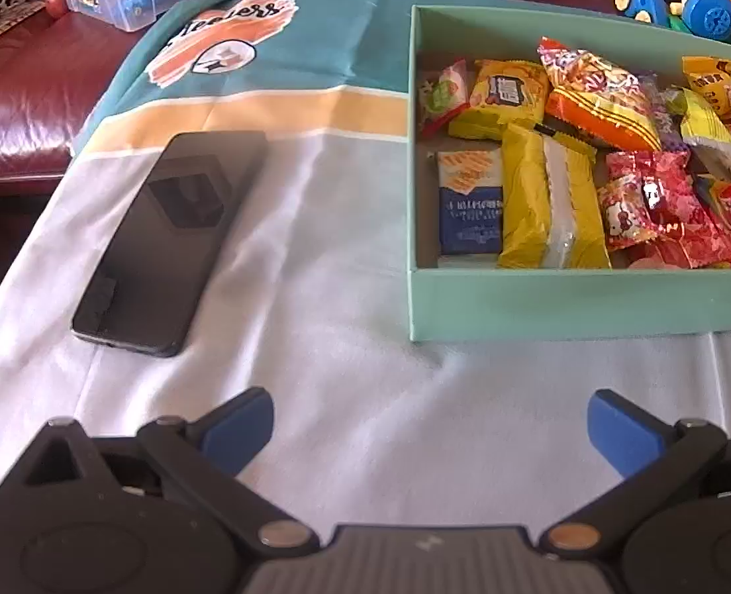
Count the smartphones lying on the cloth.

There is one smartphone on the cloth.

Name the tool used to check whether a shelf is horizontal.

A spirit level

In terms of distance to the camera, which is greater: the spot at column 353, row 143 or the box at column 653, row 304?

The spot at column 353, row 143.

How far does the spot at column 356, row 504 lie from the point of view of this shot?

~19 cm.

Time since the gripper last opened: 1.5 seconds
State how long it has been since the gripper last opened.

It has been 1.5 seconds since the gripper last opened.

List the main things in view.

A black smartphone, an open green box, colourful snack packets, a patterned cloth and a gripper with blue pads are in view.

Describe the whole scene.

A black smartphone lies on a wrinkled, light-coloured cloth beside an open green box of colourful packaged snacks. The far part of the cloth has an orange stripe and a teal area, and a dark red, leather-like surface shows at the upper left. Black gripper fingers with blue pads reach in from the bottom.

